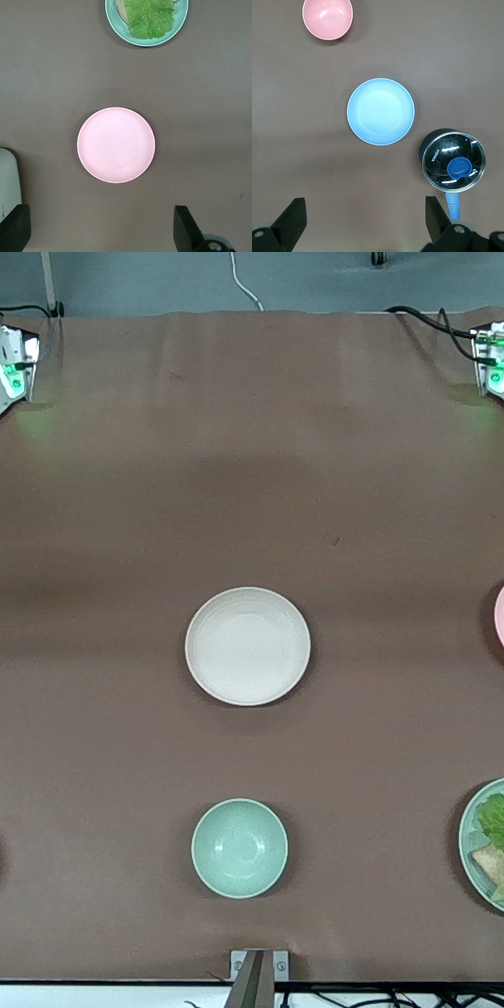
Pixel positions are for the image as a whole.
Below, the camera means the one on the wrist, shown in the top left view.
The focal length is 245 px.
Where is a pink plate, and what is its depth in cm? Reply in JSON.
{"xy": [116, 145], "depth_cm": 64.1}
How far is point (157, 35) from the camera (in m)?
0.600
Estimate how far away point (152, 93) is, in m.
0.631
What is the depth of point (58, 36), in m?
0.613
